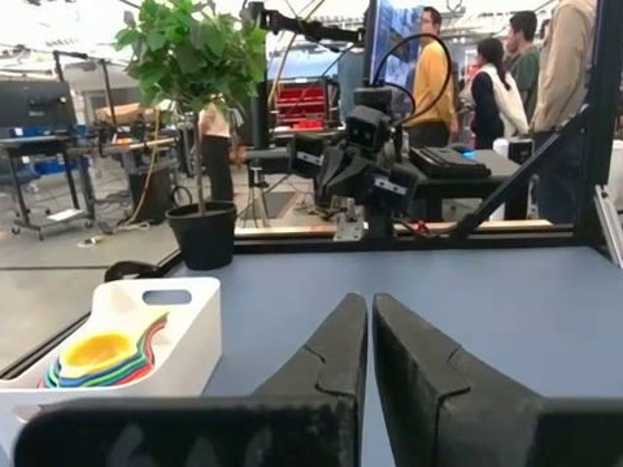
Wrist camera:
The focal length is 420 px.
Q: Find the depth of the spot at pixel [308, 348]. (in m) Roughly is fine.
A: 0.07
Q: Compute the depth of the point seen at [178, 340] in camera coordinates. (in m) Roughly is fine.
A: 0.35
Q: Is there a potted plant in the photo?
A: Yes, there is.
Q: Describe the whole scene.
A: A dark two-fingered gripper extends over a mostly empty blue-grey table, with a white bin of nested colourful bowl-like items on the left and a leafy plant in a black pot behind it. Another dark robotic arm stands at the far edge of the table. In the background, several people stand in a cluttered workshop-like room with screens, cables and equipment.
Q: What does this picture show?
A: A dark gripper reaches over a blue-grey tabletop in a busy workshop or lab, with a white bin, a potted plant and several people beyond it.
